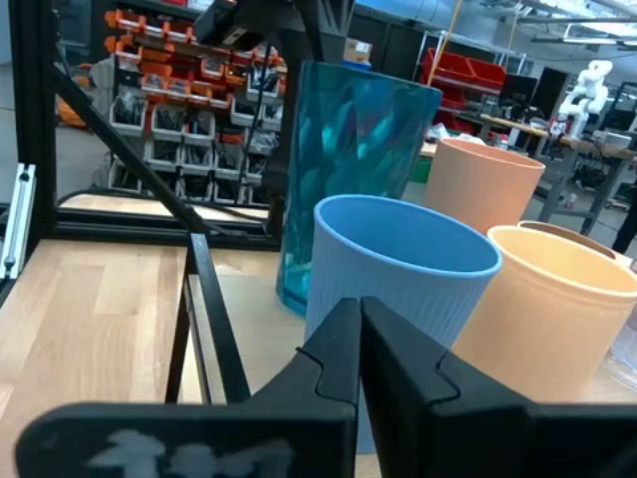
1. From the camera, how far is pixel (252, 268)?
0.654 meters
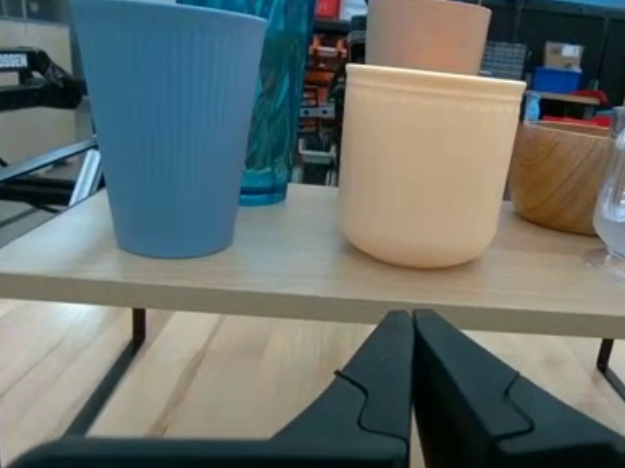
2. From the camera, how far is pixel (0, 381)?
0.389 meters
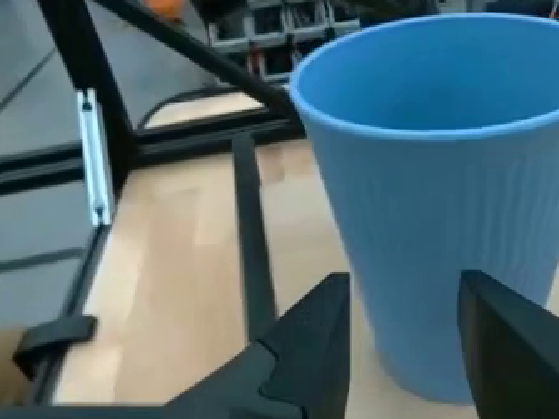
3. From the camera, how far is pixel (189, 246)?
0.528 meters
